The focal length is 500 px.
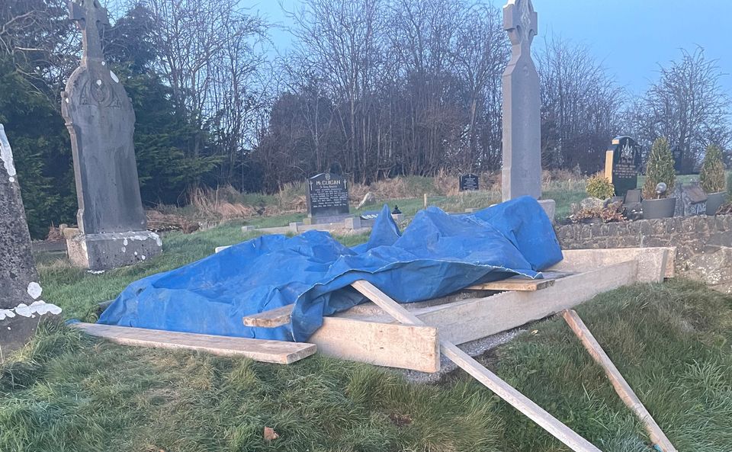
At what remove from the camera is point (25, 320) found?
354 centimetres

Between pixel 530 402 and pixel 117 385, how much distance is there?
228 cm

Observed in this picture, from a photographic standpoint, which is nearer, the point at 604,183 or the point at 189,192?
the point at 604,183

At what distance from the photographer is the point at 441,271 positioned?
392 cm

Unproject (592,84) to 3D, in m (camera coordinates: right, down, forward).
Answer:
(14.69, -9.17, 32.56)

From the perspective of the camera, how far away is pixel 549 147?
28.6 meters

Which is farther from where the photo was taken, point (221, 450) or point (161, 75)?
point (161, 75)

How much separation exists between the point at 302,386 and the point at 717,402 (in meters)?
3.00

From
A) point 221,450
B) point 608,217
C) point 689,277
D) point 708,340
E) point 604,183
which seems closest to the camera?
point 221,450

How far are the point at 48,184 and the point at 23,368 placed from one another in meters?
13.8

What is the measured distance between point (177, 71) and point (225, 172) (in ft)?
14.7

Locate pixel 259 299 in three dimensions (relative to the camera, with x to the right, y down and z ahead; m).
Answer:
(-0.83, 0.57, 3.91)

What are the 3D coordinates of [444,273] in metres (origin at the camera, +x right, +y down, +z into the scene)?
(0.62, 0.37, 3.92)

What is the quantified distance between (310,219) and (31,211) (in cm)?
755

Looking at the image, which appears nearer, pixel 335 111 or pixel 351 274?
pixel 351 274

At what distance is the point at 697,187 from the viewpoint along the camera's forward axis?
959 centimetres

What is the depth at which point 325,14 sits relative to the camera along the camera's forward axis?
2462 centimetres

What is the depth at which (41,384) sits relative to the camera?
113 inches

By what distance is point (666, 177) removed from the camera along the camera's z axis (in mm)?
9547

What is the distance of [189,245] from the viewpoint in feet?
30.0

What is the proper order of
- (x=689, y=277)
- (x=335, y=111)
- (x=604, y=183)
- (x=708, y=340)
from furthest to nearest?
1. (x=335, y=111)
2. (x=604, y=183)
3. (x=689, y=277)
4. (x=708, y=340)

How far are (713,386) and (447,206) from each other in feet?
36.8

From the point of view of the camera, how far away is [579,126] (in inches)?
1235
